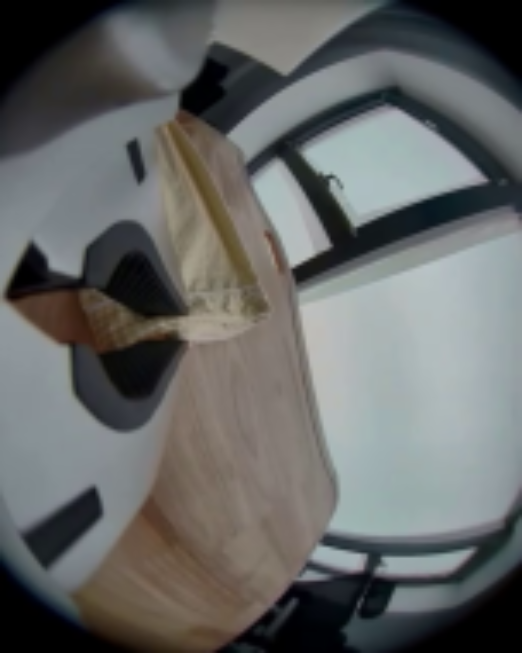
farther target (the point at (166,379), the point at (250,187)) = point at (250,187)
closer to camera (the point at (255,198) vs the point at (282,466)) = point at (282,466)
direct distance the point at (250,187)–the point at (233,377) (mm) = 488
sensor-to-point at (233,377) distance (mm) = 161
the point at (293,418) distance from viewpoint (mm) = 217
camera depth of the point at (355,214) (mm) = 520
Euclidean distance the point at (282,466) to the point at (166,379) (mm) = 211
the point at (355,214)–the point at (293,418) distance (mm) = 782
